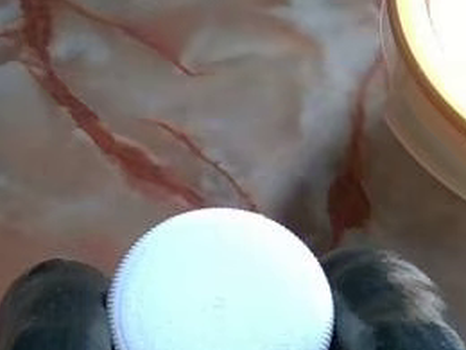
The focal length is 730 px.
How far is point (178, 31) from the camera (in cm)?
27.5
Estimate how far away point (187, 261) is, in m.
0.091
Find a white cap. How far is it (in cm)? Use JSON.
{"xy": [219, 293], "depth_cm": 8.8}
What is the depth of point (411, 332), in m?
0.074
